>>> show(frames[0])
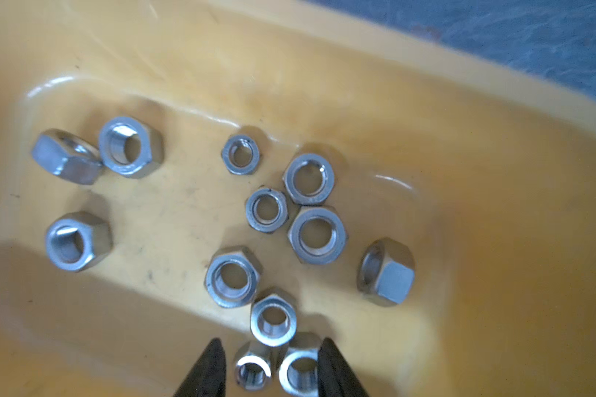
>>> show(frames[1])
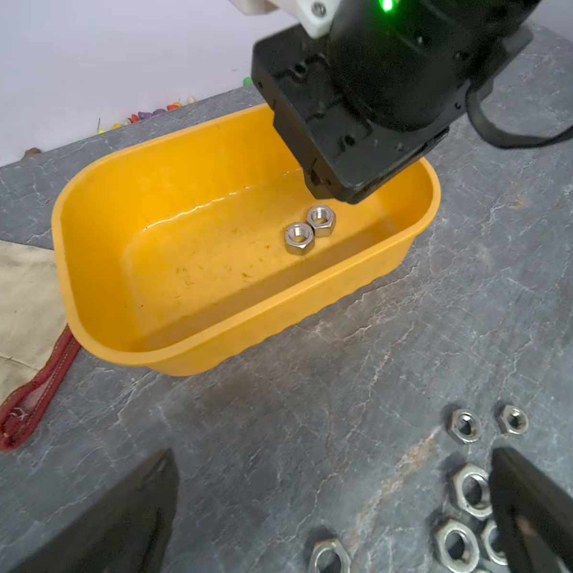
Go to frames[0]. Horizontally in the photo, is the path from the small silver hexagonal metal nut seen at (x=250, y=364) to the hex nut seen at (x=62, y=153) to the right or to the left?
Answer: left
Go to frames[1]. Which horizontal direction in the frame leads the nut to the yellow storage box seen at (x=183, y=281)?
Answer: left
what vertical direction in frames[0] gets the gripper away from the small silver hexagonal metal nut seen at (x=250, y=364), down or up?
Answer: up
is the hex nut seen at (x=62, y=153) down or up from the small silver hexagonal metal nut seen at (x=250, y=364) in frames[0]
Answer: up
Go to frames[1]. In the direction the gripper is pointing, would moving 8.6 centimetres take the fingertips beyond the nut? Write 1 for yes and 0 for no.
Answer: 0
